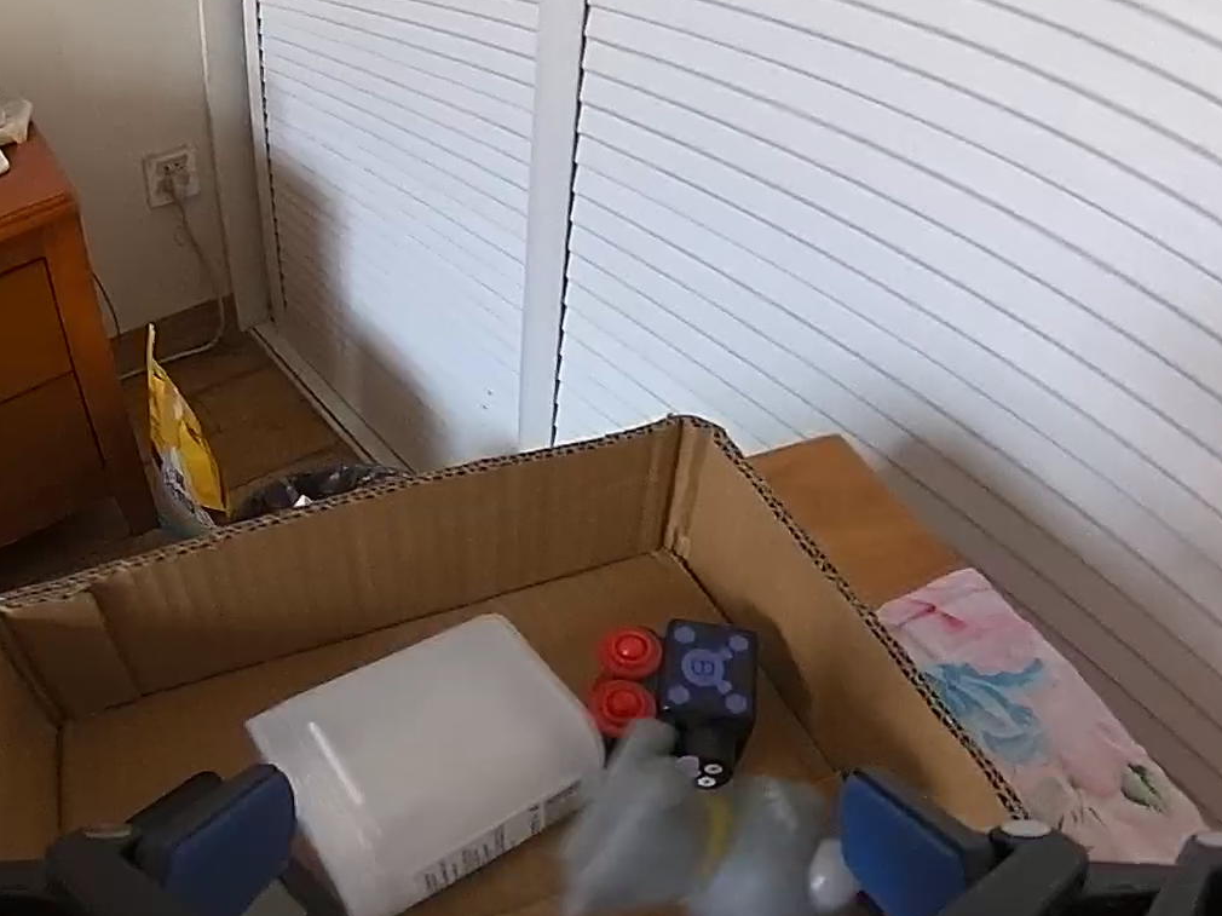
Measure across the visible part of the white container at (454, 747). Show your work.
Physical span ≈ 6.3 cm
Opposite edges: (384, 658), (491, 858)
Span in the image = √((491 − 384)² + (858 − 658)²) = 227 px
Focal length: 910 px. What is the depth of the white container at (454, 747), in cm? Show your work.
Distance from the camera = focal length × physical span ÷ span in the image = 910 × 6.3 ÷ 227 = 25.3 cm
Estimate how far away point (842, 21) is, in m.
0.399
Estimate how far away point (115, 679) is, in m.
0.271
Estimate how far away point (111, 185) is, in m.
1.129
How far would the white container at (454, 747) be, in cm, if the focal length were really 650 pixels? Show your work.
Distance from the camera = focal length × physical span ÷ span in the image = 650 × 6.3 ÷ 227 = 18.0 cm
